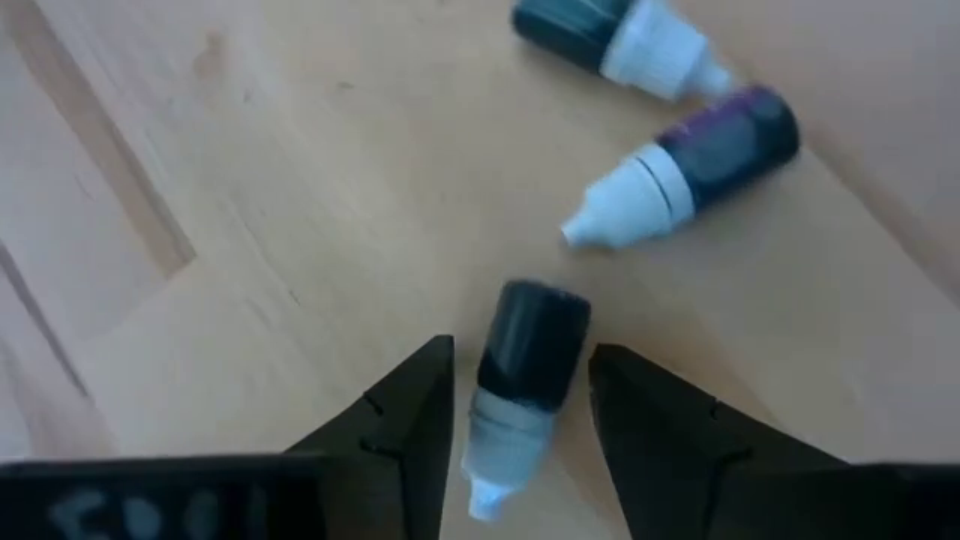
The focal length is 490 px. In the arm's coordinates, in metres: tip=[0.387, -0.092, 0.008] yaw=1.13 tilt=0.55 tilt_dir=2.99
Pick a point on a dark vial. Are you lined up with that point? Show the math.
Dark vial: at (516, 381)
Going straight down, the gripper lands at: (528, 360)
Error right in the image ≈ -0.001 m
Error up in the image ≈ -0.004 m
Image right, in the arm's axes = (cos(yaw), sin(yaw)) = (cos(1.13), sin(1.13)) = (0.427, 0.904)
Image up, in the arm's axes = (-sin(yaw), cos(yaw)) = (-0.904, 0.427)
Move = error right × image right + error up × image up = -0.001 × (0.427, 0.904) + (-0.004) × (-0.904, 0.427) = (0.003, -0.003) m
Target = tip + move = (0.387, -0.092) + (0.003, -0.003) = (0.390, -0.095) m
Distance to move = √(0.003² + (-0.003)²) = 0.004 m
Lined up (within 0.02 m)? 0.004 < 0.02, so yes
